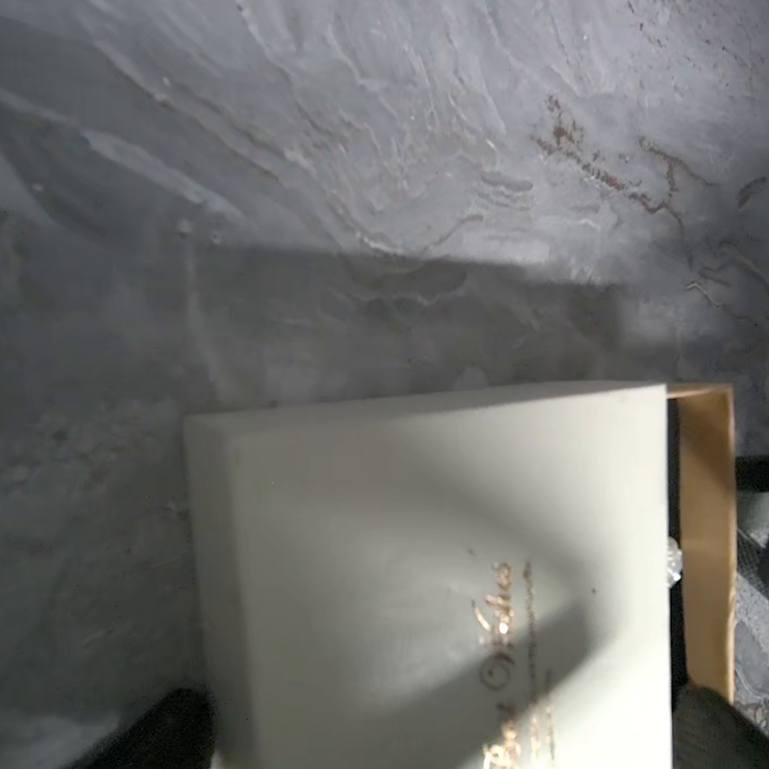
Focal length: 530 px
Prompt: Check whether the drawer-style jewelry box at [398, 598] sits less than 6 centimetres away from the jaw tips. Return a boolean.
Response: true

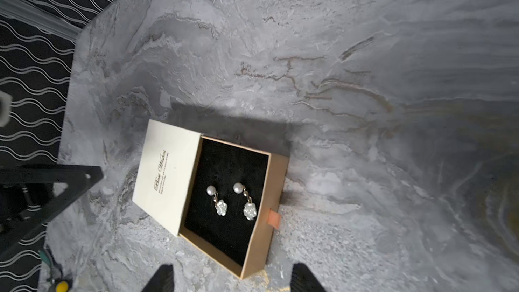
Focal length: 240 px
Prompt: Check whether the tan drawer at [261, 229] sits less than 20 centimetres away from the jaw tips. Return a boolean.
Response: true

